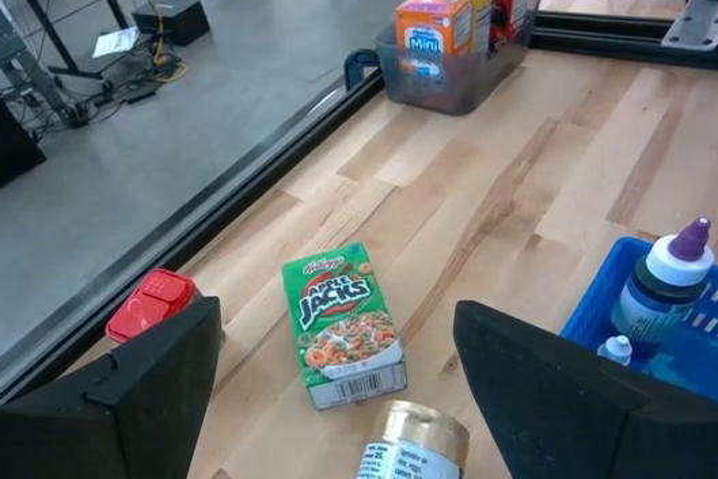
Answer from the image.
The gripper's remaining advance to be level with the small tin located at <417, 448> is 100mm.
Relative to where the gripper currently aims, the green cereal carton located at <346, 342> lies 25mm right and 128mm down.
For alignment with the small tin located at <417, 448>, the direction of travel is right.
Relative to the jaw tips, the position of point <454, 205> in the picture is higher.
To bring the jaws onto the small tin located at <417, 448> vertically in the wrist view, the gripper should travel 144mm down.
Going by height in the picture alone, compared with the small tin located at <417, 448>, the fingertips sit higher.
